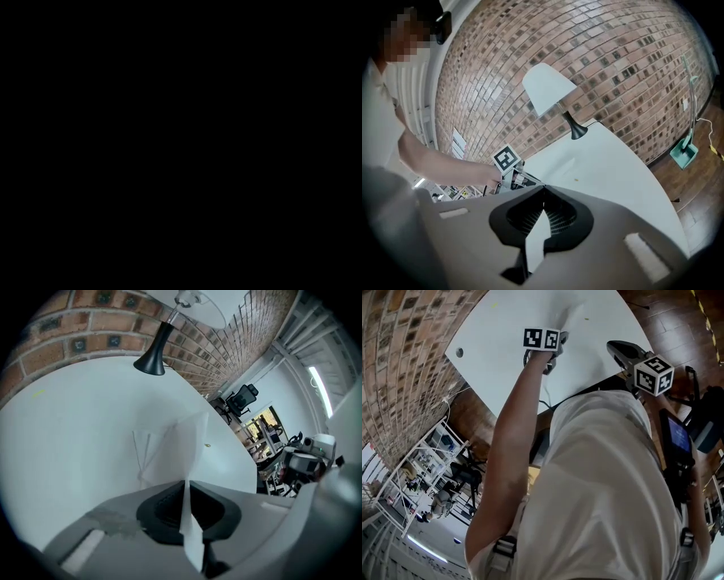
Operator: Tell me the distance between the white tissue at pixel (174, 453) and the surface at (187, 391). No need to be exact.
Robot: 8 inches
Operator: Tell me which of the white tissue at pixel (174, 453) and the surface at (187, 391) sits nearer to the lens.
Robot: the white tissue at pixel (174, 453)
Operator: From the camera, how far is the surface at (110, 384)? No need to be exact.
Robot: 5 inches
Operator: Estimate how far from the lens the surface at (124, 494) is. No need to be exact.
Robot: 3 inches
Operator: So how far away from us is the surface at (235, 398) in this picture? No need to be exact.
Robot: 79 inches
